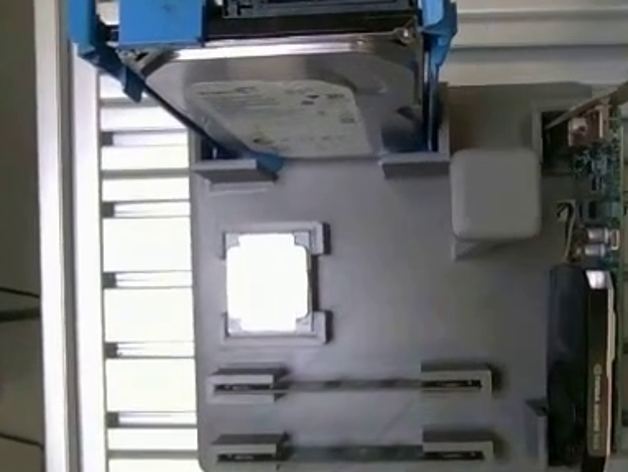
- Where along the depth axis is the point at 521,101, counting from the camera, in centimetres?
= 34.3
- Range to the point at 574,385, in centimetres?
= 26.8
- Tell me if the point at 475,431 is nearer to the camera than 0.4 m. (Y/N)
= Y
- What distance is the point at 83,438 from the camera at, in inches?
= 14.9
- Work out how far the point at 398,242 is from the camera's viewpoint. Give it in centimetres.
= 34.4
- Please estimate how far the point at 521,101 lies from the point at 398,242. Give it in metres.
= 0.100
